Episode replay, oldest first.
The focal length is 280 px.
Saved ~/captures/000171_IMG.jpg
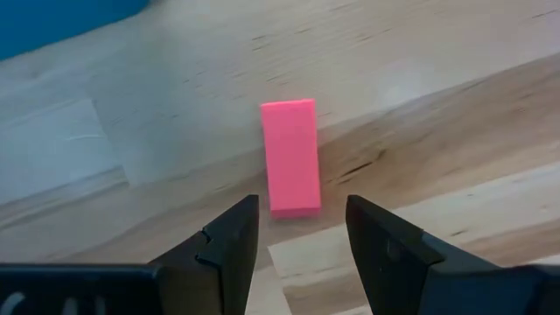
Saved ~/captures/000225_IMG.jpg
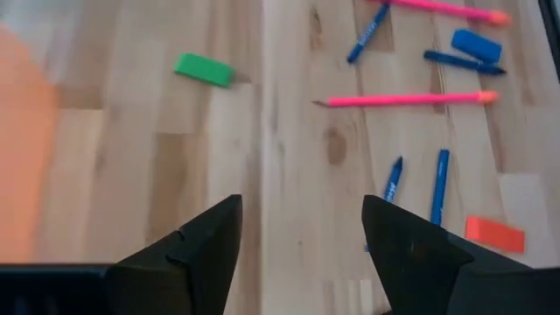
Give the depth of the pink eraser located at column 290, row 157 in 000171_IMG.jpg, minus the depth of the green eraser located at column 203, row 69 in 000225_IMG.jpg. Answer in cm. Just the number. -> -13.2
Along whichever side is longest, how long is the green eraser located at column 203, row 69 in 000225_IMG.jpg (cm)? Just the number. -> 5.1
